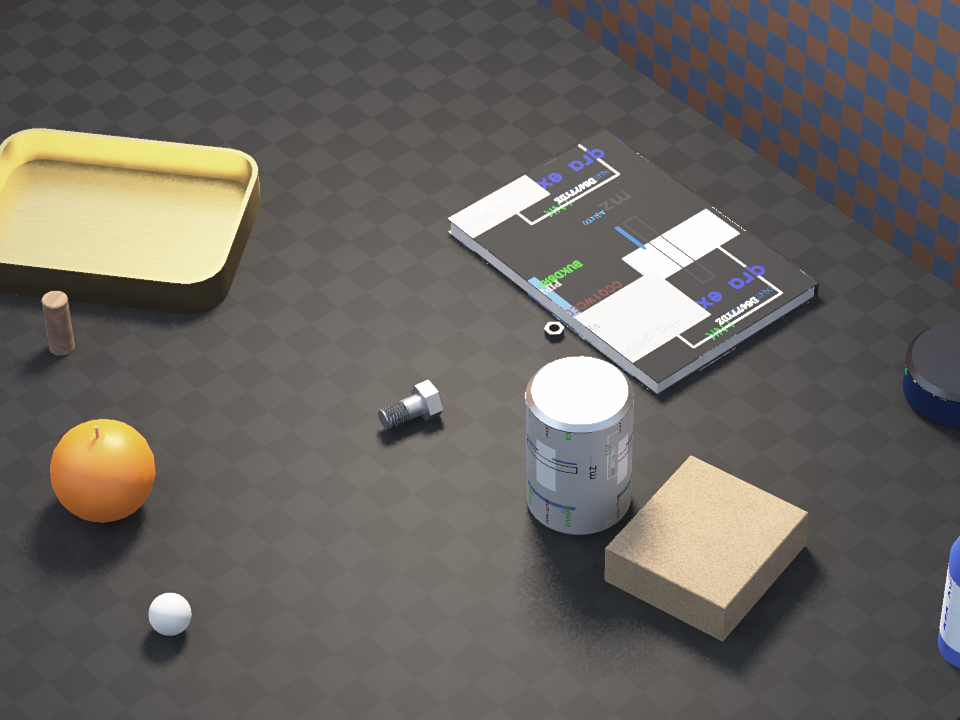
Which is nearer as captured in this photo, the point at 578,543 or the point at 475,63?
the point at 578,543

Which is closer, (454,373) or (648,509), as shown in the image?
(648,509)

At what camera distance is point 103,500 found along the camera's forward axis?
203.5 cm

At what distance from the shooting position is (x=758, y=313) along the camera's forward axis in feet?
7.215

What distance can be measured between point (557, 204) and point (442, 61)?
221mm

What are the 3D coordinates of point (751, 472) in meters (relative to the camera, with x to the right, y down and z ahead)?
(0.194, 0.080, 2.101)

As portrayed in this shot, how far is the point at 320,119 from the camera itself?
2.396 m

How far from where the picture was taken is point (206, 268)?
226.3 cm

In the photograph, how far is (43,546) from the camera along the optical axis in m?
2.060

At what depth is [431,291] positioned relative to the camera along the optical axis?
2.244 metres

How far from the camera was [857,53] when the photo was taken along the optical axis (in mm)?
2462

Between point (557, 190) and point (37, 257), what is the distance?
0.408 m

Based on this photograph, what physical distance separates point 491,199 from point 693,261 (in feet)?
0.562

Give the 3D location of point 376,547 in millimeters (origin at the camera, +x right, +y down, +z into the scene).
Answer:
(-72, 131, 2055)

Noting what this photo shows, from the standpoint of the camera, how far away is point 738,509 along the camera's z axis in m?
2.028

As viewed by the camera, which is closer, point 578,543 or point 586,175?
point 578,543

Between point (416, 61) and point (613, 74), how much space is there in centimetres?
16.5
